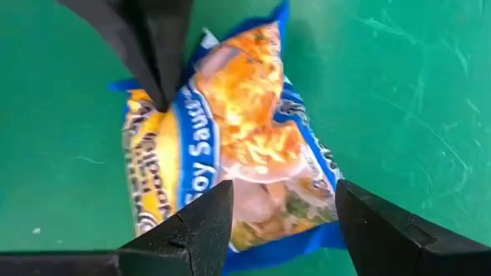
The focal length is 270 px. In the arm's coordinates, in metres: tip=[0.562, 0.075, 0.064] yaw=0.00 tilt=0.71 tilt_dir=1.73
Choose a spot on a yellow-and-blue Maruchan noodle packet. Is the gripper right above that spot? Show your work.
Yellow-and-blue Maruchan noodle packet: pixel (232, 133)
Where the gripper would land: (292, 201)
Gap right in the picture ≈ -0.028 m
Gap up in the picture ≈ 0.032 m
Picture right, in the arm's axes = (cos(yaw), sin(yaw)) = (cos(0.00), sin(0.00)) = (1.000, 0.000)
Picture up, in the arm's axes = (-sin(yaw), cos(yaw)) = (0.000, 1.000)
Move = gap right × picture right + gap up × picture up = -0.028 × (1.000, 0.000) + 0.032 × (0.000, 1.000) = (-0.028, 0.032) m
New position = tip + move = (0.562, 0.075) + (-0.028, 0.032) = (0.534, 0.107) m
Distance to move = √((-0.028)² + 0.032²) = 0.043 m
Lined up (within 0.02 m)? 0.043 ≥ 0.02, so no
